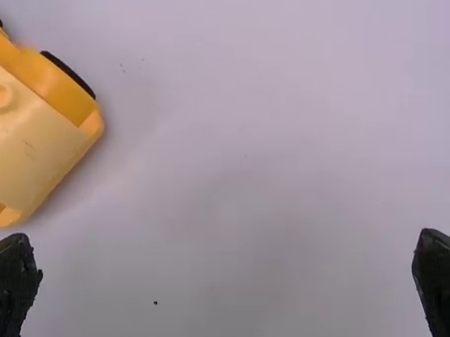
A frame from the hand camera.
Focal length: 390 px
I need to move sideways to line up with the yellow car, and the move is 2.7in to the left.
Along the tool axis, the yellow car sits beyond the tool tip by 1.4in.
From the hand camera's perspective, the yellow car is offset from the gripper centerline by 0.7in up.
